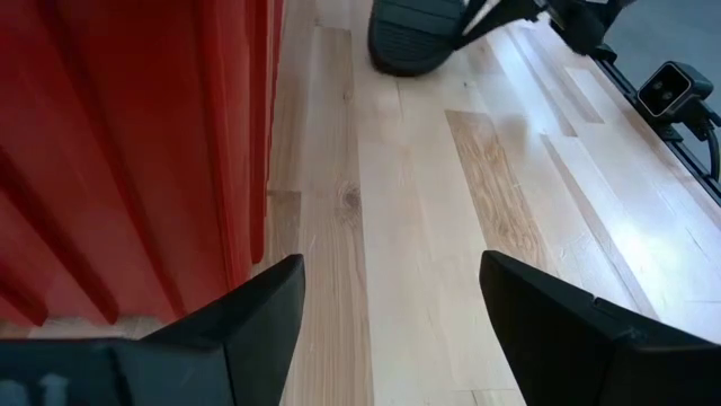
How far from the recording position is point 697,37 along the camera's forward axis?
8.684 ft

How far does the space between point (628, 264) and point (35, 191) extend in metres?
0.34

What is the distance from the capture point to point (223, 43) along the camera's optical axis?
0.09m

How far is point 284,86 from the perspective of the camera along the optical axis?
34.1 cm

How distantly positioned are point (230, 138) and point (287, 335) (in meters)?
0.06

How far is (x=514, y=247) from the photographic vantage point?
0.26 metres

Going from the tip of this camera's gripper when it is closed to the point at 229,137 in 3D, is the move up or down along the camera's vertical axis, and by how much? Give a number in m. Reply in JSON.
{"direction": "up", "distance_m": 0.040}

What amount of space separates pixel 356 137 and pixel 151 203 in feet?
0.67

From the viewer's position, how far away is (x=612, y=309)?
0.07m

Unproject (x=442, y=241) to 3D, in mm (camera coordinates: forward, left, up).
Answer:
(256, -55, -25)

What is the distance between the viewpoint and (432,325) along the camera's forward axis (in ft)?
0.71

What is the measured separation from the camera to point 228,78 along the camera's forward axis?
10.0 cm

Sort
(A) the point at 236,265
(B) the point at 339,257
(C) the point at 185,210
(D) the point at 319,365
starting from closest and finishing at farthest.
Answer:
(C) the point at 185,210
(A) the point at 236,265
(D) the point at 319,365
(B) the point at 339,257

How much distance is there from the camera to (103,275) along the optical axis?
160mm

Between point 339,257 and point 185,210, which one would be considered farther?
point 339,257

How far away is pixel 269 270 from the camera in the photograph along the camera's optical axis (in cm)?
9.1

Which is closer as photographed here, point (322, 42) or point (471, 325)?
point (471, 325)

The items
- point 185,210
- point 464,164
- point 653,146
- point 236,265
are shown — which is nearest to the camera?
point 185,210

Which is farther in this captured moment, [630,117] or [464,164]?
[630,117]

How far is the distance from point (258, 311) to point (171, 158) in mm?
66

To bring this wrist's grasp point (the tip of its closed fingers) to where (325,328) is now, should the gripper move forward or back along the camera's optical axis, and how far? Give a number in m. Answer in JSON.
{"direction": "forward", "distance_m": 0.095}

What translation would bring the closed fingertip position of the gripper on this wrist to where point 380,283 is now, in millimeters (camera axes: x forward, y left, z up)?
(118, 0, -29)

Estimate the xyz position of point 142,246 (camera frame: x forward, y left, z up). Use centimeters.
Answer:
(13.9, 8.5, -1.5)

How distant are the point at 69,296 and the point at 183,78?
0.14 meters

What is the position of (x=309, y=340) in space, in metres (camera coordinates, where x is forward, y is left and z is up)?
(0.199, 0.030, -0.073)

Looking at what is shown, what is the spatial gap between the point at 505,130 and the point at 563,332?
0.31 metres

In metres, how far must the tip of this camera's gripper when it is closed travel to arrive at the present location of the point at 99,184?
0.10
